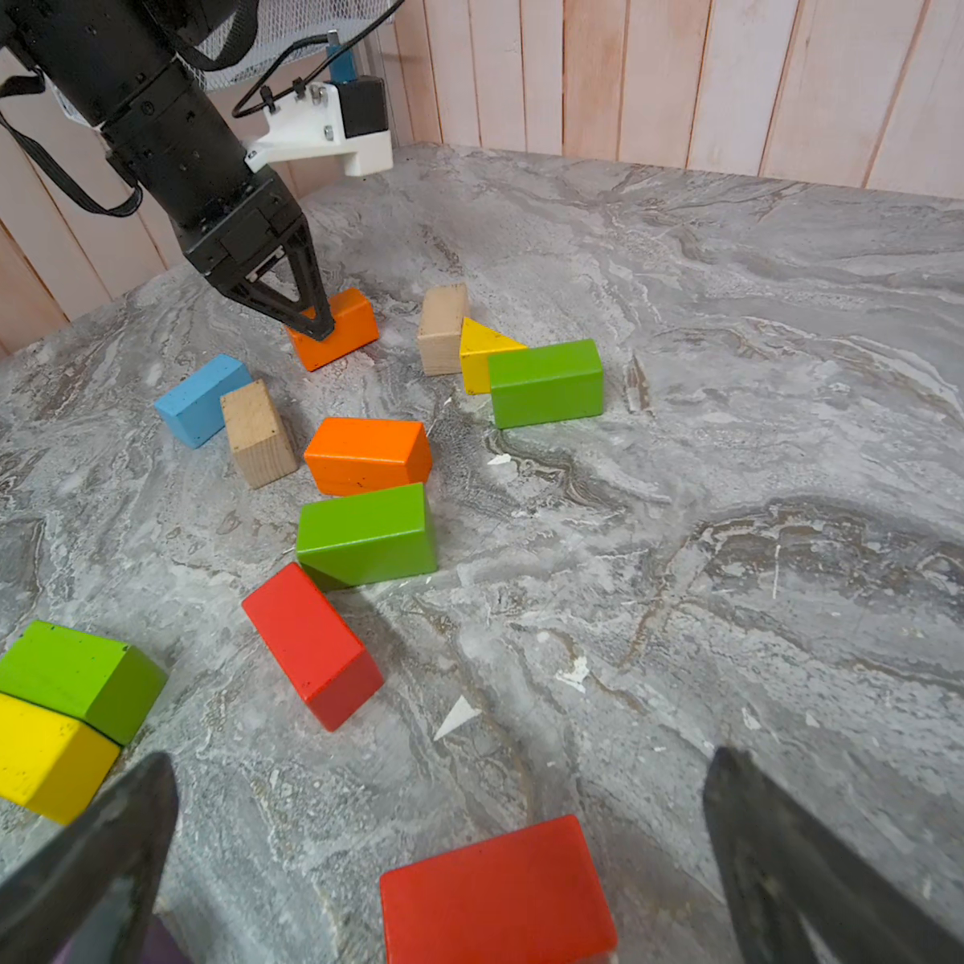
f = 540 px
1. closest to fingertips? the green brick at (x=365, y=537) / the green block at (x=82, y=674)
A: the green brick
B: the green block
A: the green brick
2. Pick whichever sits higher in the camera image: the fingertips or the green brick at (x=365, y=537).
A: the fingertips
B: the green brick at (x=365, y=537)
B: the green brick at (x=365, y=537)
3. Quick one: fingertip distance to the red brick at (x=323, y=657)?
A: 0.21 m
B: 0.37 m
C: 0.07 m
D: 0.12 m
D: 0.12 m
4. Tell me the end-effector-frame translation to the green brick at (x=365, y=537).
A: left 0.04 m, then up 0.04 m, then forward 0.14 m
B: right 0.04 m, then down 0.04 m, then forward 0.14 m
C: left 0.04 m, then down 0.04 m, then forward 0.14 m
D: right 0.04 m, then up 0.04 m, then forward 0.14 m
C: left 0.04 m, then down 0.04 m, then forward 0.14 m
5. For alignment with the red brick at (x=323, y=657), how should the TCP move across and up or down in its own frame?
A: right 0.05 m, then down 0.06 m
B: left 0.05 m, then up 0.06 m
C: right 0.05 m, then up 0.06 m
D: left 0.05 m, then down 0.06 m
D: left 0.05 m, then down 0.06 m
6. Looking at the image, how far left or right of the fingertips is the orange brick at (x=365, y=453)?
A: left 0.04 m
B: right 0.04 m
A: left 0.04 m
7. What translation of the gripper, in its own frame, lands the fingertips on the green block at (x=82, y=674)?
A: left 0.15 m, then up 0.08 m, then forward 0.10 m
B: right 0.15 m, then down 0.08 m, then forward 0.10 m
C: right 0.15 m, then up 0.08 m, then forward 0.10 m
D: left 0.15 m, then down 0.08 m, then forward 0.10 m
D: left 0.15 m, then down 0.08 m, then forward 0.10 m
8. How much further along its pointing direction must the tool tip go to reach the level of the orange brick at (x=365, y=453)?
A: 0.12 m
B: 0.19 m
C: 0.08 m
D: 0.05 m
B: 0.19 m
